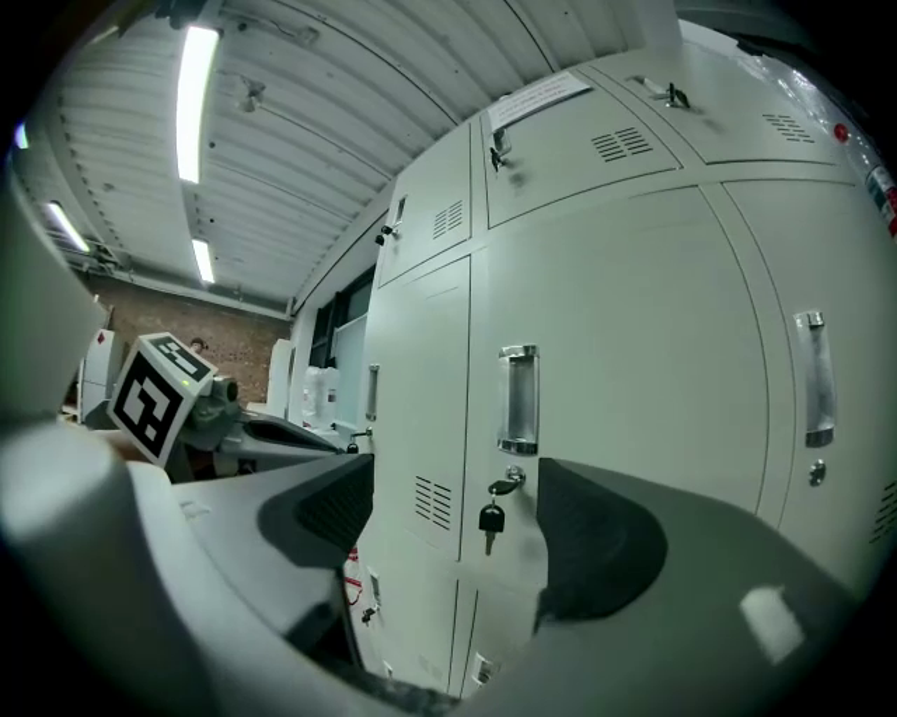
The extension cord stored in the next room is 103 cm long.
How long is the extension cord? The extension cord is 103 cm long.
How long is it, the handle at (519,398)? 10.9 cm
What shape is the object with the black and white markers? It is shaped like a cube.
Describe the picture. A fisheye view shows a gripper with dark pads in front of pale metal lockers with keys in their locks, with a marker cube to the left and bright ceiling lights above.
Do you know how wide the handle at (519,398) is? 4.0 cm
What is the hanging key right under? The hanging key is under the silver handle of the locker door between the gripper's jaws.
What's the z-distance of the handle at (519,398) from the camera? 20.6 cm
